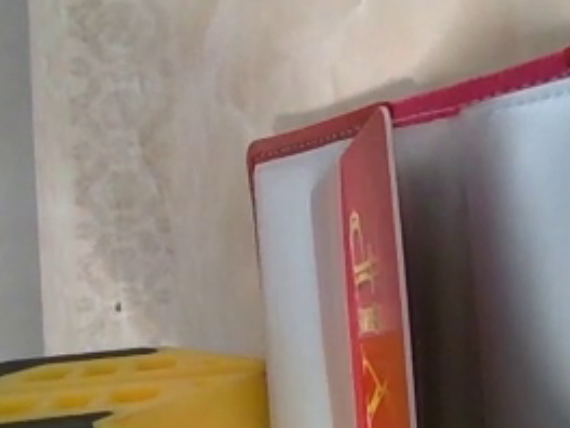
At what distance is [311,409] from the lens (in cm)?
15.0

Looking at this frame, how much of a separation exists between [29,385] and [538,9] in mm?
135

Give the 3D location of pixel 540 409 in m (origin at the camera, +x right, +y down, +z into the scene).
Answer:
(0.029, 0.022, 0.093)

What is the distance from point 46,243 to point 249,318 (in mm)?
372

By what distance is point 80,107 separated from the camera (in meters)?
0.401

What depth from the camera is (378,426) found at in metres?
0.111

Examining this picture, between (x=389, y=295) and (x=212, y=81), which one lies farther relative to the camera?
(x=212, y=81)

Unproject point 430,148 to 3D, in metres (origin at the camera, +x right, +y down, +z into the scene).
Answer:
(0.020, -0.009, 0.118)

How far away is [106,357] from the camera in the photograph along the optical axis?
0.665 ft

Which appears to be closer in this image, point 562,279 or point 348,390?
point 562,279

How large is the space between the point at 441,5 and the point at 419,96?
1.3cm

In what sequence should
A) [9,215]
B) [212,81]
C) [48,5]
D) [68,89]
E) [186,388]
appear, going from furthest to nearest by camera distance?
[9,215] > [48,5] > [68,89] > [212,81] > [186,388]

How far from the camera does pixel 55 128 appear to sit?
47.5 cm

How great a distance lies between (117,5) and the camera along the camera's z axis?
1.036 feet

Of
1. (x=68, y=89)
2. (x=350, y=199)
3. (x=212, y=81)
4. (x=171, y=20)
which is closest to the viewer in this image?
(x=350, y=199)

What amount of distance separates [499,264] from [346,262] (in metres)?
0.029

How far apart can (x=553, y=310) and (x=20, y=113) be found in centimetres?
56.7

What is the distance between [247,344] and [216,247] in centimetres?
3.1

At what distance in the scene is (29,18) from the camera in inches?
21.12

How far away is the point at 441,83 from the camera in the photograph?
0.123 meters

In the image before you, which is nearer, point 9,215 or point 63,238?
point 63,238

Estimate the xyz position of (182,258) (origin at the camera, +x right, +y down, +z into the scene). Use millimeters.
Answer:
(-30, 14, 260)

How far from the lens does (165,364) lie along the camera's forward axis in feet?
0.637
